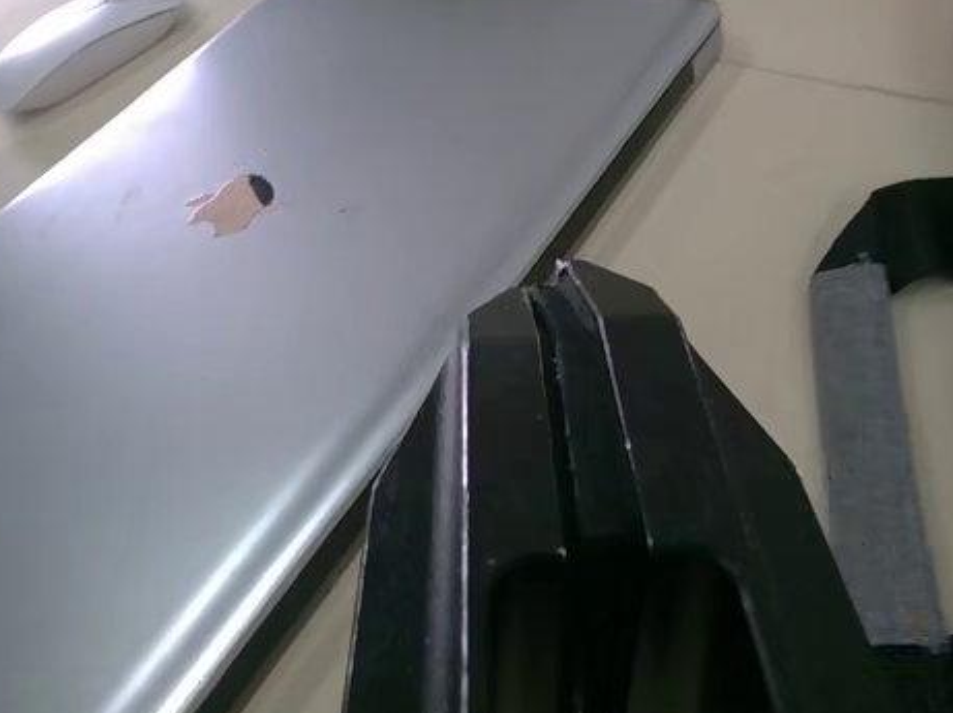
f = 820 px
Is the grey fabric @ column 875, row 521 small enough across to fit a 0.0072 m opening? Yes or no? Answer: no
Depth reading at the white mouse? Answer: about 0.401 m
